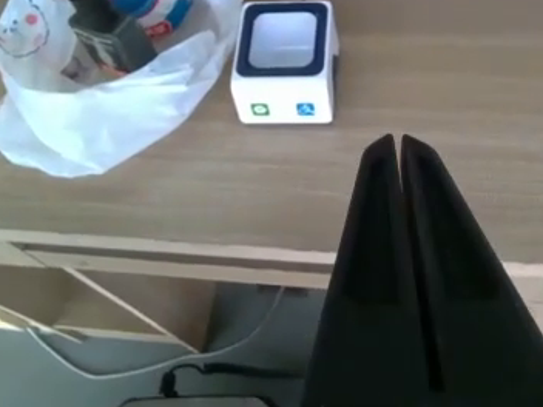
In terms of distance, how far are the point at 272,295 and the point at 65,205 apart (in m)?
0.70

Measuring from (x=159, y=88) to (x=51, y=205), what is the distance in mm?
145

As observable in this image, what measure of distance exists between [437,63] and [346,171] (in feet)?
0.53

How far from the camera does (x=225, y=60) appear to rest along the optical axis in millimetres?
536

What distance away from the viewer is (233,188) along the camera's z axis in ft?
1.54

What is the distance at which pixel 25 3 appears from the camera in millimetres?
556

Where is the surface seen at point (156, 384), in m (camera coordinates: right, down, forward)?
(-0.228, 0.371, 1.102)

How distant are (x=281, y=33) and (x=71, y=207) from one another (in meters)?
0.25

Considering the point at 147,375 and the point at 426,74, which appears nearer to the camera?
the point at 426,74

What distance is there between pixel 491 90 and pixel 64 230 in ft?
1.38

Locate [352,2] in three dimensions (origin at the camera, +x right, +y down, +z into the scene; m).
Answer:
(0.094, -0.234, 0.566)

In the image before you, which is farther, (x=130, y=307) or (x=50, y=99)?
(x=130, y=307)

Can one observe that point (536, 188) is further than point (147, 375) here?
No

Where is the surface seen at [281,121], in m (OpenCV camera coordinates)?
(0.012, -0.080, 0.490)

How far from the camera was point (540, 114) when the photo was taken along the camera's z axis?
1.460 feet

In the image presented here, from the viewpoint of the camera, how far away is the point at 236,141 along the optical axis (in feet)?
1.62

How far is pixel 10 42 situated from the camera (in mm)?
556

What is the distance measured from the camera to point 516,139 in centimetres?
43.7

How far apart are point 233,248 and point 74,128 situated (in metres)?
0.18

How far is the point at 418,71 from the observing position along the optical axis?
19.62 inches

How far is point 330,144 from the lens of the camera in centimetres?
47.4
